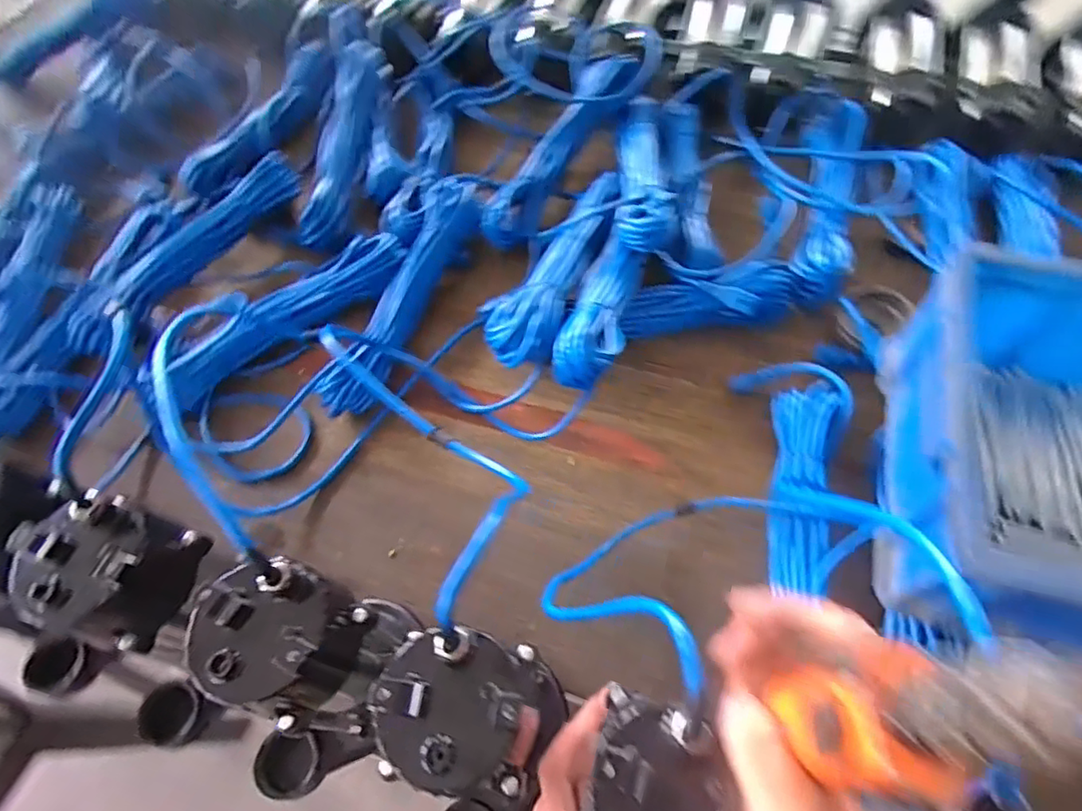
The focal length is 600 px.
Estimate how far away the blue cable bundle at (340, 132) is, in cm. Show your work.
Edges: (368, 41), (316, 249)
True size ≈ 31.2 cm
Size in pixels = √((368 - 316)² + (249 - 41)²) = 214 px
Distance = focal length × true size / size in pixels = 600 × 31.2 / 214 = 87.5 cm
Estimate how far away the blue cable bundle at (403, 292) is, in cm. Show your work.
Edges: (469, 183), (336, 415)
True size ≈ 33.6 cm
Size in pixels = √((469 - 336)² + (415 - 183)²) = 267 px
Distance = focal length × true size / size in pixels = 600 × 33.6 / 267 = 75.5 cm
